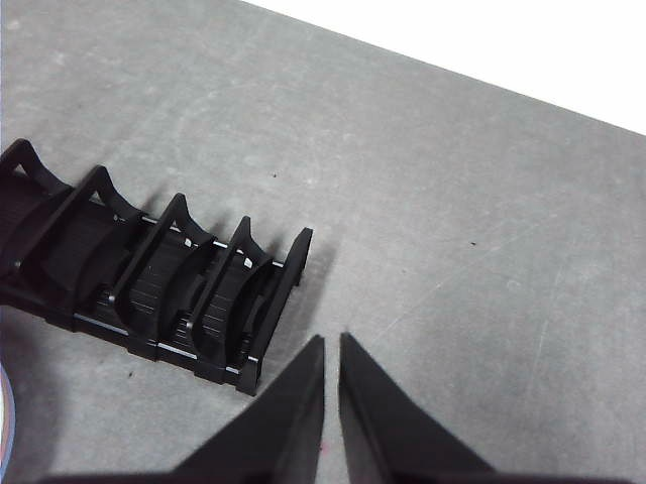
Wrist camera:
rack pixel:
(152, 287)
